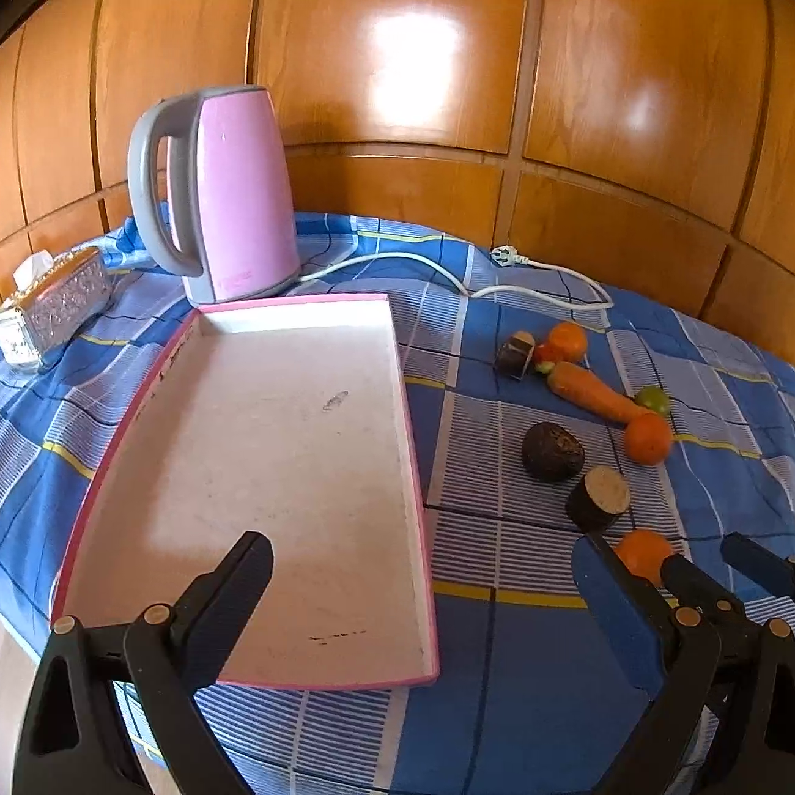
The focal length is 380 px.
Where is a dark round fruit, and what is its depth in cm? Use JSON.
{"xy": [552, 452], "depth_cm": 22.3}
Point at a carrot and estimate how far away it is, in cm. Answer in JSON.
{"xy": [593, 391], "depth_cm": 28.0}
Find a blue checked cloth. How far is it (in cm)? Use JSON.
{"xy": [729, 397], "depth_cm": 34.0}
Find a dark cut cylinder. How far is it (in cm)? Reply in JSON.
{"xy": [599, 499], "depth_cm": 19.3}
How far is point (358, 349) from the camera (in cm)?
30.2
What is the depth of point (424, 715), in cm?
12.7
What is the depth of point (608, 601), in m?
0.079
